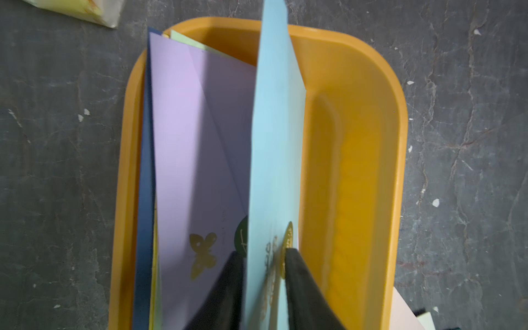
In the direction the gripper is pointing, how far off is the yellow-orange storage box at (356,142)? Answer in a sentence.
The axial distance from the jaws to the yellow-orange storage box at (356,142) is 0.069 metres.
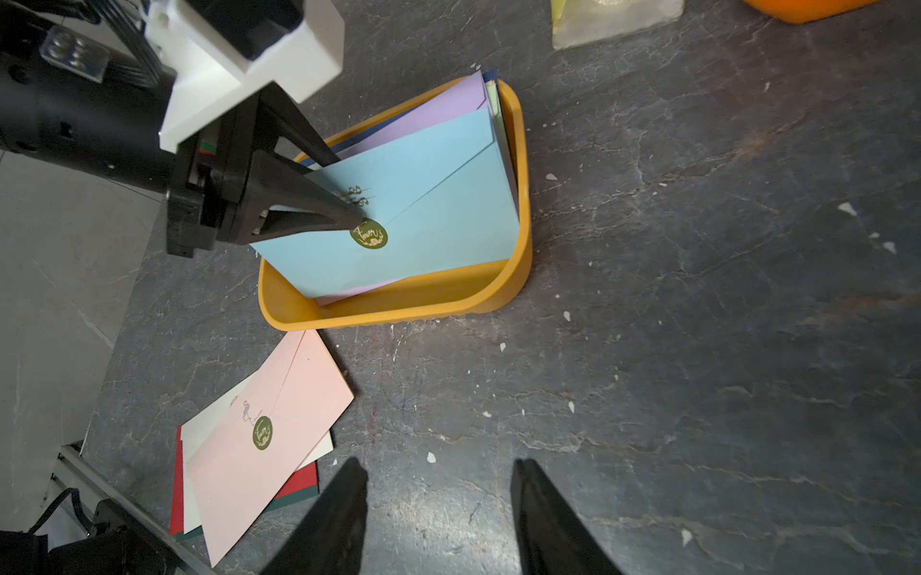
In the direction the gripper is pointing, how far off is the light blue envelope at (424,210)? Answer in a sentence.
The axial distance from the jaws to the light blue envelope at (424,210) is 0.151 metres.
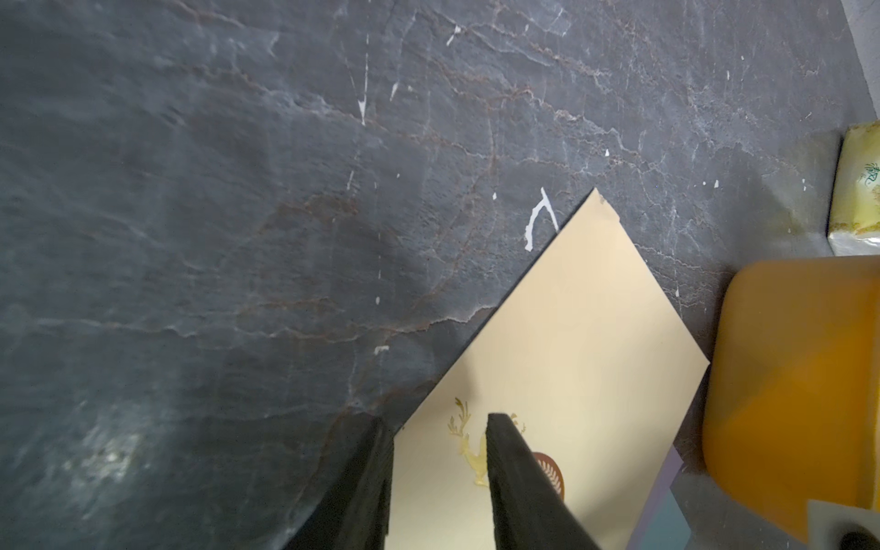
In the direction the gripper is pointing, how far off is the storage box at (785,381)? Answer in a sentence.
The axial distance from the jaws to the storage box at (785,381) is 0.046 metres.
